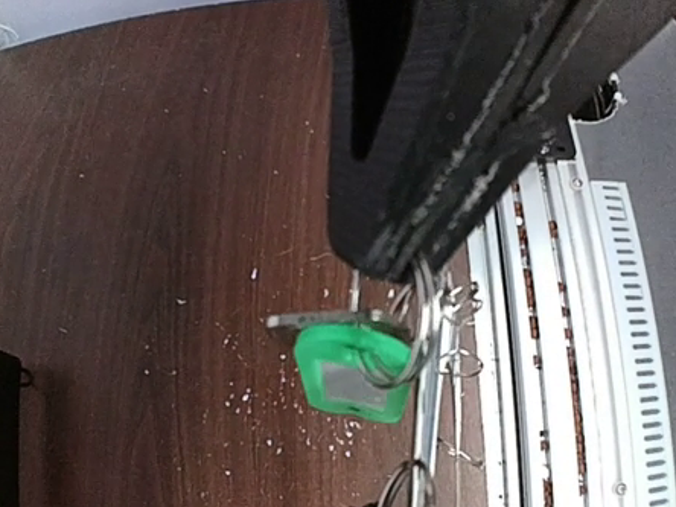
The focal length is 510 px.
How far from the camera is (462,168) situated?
2.44 inches

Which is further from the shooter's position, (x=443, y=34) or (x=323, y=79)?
(x=323, y=79)

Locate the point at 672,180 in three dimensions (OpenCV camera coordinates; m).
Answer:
(0.332, -0.078, 0.434)

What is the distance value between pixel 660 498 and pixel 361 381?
0.38m

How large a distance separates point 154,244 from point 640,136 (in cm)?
49.3

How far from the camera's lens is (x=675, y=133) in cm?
45.6

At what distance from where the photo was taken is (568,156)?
44.8 cm

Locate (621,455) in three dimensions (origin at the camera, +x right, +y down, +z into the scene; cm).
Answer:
(22.2, 16.0, 33.8)

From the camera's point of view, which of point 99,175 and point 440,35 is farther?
point 99,175

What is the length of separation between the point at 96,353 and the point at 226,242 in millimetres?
154

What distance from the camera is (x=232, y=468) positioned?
368mm

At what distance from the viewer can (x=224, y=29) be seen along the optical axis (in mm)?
564

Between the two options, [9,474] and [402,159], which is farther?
[9,474]

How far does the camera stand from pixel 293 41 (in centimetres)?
54.3

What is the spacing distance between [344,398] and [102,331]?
1.309 ft

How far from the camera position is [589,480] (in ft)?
1.10

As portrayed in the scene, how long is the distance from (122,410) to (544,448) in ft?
1.13

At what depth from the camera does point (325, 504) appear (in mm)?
352

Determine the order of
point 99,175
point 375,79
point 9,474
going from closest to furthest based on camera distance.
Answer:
point 375,79 < point 9,474 < point 99,175

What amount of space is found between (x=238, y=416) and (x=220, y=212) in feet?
0.60

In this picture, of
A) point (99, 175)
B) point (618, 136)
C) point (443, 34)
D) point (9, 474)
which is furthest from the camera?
point (99, 175)

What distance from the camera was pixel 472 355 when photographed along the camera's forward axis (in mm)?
387

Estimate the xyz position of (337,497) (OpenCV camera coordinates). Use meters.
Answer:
(-0.004, 0.181, 0.353)
